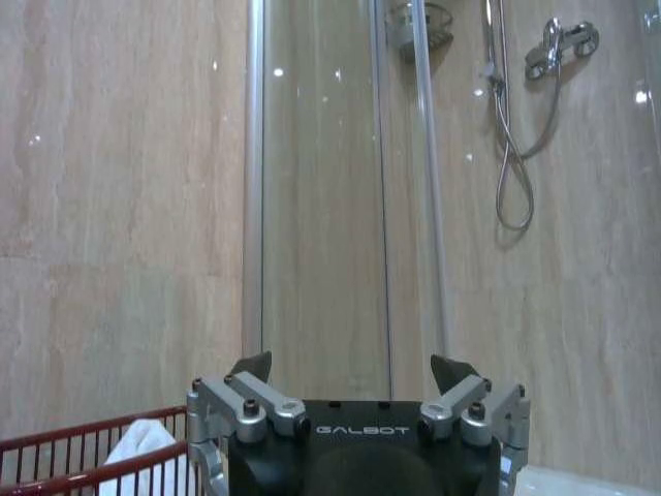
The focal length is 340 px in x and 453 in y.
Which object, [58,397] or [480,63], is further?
[480,63]

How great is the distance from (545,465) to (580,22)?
1.144m

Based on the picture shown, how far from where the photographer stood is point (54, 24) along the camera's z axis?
63.5 centimetres

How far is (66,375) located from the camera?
23.23 inches

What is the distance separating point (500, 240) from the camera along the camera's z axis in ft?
4.169

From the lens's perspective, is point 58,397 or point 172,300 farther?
point 172,300

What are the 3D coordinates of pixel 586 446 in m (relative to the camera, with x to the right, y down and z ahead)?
(0.788, 0.463, 1.052)

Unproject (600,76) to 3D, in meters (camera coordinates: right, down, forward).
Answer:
(0.893, -0.442, 1.128)

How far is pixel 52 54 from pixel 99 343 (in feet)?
1.373

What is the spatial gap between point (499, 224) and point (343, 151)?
0.841m

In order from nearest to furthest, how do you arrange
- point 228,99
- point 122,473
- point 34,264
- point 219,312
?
point 122,473, point 34,264, point 219,312, point 228,99

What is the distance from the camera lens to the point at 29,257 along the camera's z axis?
0.574 metres

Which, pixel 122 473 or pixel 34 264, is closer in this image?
pixel 122 473

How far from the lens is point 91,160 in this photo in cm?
65.2

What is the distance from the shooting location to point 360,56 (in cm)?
72.1

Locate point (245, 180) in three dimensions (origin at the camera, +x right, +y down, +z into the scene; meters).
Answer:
(-0.242, -0.142, 0.891)

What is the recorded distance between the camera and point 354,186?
0.686m

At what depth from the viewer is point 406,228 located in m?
1.369

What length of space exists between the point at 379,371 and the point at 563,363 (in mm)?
842

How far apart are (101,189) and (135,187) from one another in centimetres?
6.1

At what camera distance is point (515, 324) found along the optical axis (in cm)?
120.5

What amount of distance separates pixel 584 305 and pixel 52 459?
1.399 meters

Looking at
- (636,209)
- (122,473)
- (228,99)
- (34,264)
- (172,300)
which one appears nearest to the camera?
(122,473)
